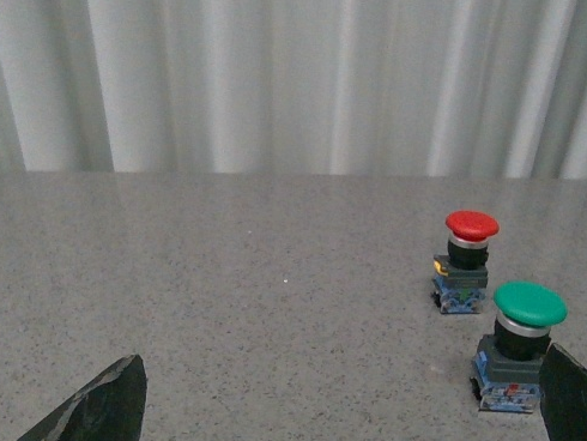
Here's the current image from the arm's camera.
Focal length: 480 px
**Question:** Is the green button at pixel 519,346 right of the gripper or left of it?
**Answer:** For the green button at pixel 519,346, it's right.

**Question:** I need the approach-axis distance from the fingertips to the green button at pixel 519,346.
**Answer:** 0.132 meters from the fingertips.

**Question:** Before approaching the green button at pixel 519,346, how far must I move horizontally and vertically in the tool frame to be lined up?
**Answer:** Go 0.120 meters to the right and 0.104 meters down.

